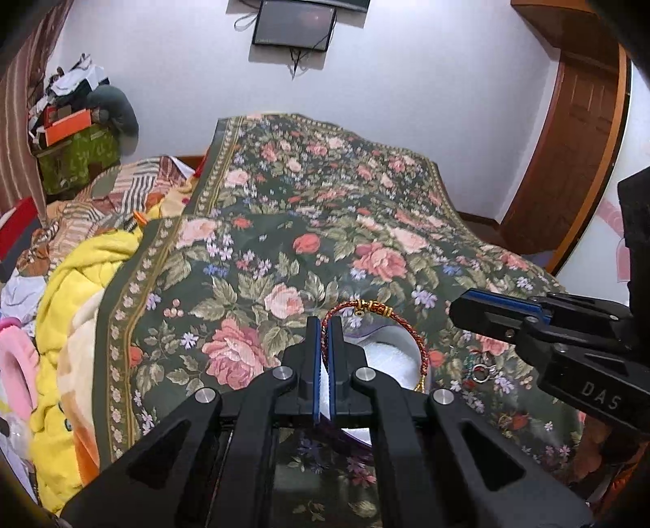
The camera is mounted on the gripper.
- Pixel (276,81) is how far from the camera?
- 109.2 centimetres
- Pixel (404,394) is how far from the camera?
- 6.7 centimetres
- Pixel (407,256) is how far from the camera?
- 27.5 centimetres
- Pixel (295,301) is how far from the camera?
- 21.8 centimetres
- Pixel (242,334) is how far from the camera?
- 17.9 centimetres
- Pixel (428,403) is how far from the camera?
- 6.3 centimetres
